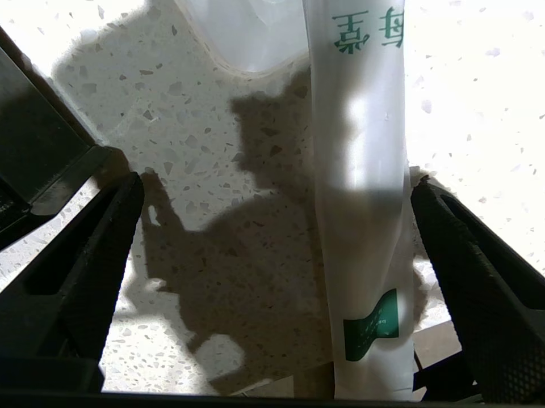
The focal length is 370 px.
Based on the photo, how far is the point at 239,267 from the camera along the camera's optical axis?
0.153m

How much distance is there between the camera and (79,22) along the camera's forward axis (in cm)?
11.0

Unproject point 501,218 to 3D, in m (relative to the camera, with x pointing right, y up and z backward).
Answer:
(0.084, -0.005, -0.140)

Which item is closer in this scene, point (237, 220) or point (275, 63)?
point (275, 63)

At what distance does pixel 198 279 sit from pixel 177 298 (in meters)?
0.015

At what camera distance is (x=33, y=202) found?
0.292ft

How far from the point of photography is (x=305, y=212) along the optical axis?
5.51 inches

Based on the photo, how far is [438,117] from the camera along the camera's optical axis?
12.3cm

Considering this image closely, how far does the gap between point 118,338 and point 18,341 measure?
0.122 m

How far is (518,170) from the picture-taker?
0.432 ft

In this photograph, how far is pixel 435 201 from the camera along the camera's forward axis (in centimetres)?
11.7

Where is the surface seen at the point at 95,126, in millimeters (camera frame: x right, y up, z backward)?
(-61, 27, -125)

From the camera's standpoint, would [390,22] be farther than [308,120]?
No

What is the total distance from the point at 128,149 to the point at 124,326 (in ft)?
0.294

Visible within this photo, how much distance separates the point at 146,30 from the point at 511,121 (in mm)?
119

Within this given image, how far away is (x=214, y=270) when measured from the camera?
154 millimetres

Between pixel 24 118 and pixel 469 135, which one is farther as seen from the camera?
pixel 469 135

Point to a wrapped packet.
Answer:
(361, 187)
